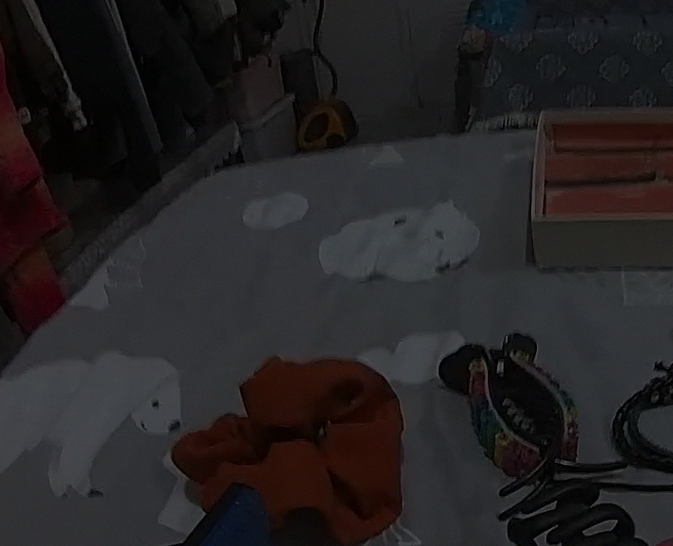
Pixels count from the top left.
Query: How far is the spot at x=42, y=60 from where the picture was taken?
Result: approximately 122 centimetres
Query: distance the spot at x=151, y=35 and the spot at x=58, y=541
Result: approximately 178 centimetres
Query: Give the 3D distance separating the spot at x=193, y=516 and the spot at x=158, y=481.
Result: approximately 3 centimetres
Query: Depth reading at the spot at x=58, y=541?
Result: approximately 23 centimetres
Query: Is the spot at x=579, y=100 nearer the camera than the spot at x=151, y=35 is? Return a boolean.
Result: true
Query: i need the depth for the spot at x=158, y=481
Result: approximately 25 centimetres
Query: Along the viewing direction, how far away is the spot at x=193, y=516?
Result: approximately 23 centimetres
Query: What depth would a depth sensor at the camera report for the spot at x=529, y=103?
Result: approximately 152 centimetres
